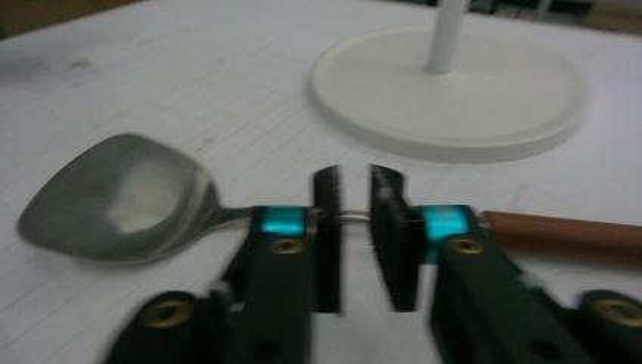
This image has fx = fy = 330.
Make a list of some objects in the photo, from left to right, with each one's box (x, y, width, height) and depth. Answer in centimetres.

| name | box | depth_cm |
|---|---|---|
| metal spoon | [18, 135, 233, 127] | 16.3 |
| white round stand | [312, 29, 277, 133] | 22.5 |

